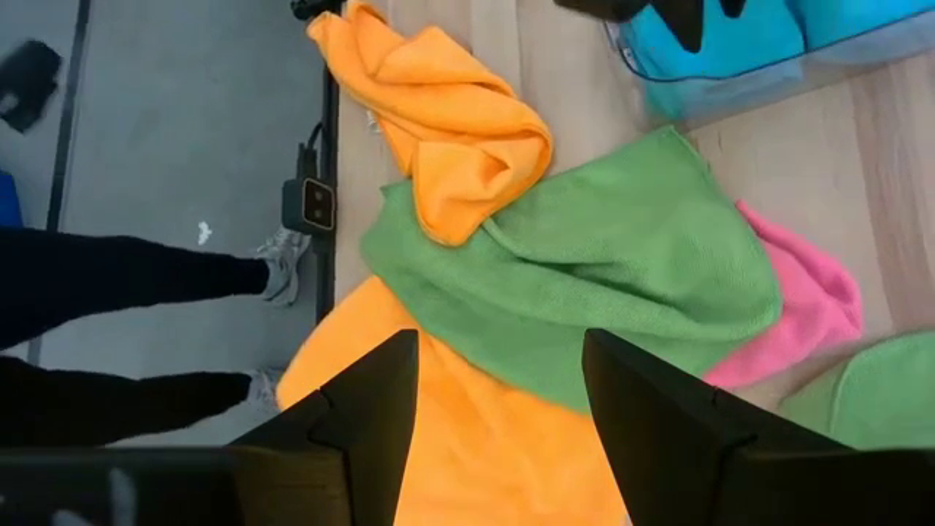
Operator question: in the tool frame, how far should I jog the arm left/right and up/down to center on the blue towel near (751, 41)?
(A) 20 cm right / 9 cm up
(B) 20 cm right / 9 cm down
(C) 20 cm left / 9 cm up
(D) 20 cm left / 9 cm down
(A) 20 cm right / 9 cm up
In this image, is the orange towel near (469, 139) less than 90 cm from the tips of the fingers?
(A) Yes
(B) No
(A) Yes
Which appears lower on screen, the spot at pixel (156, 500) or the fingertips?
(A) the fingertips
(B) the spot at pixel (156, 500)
(B) the spot at pixel (156, 500)
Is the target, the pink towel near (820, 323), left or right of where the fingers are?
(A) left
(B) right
(B) right
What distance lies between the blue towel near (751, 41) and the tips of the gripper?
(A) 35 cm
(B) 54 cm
(A) 35 cm
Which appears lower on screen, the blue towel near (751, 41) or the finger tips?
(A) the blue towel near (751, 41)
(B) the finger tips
(B) the finger tips
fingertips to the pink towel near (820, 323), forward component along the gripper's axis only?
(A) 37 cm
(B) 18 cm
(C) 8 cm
(B) 18 cm
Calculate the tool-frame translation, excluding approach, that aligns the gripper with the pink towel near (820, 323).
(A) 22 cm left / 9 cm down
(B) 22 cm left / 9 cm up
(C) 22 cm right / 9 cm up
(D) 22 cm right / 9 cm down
(D) 22 cm right / 9 cm down
